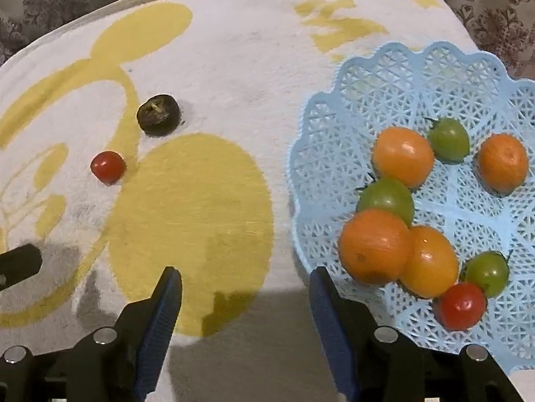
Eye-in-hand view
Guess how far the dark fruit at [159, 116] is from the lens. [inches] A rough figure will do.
Roughly 10 in
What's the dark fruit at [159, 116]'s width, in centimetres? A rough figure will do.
Roughly 4 cm
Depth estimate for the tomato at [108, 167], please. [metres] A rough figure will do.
Roughly 0.25 m
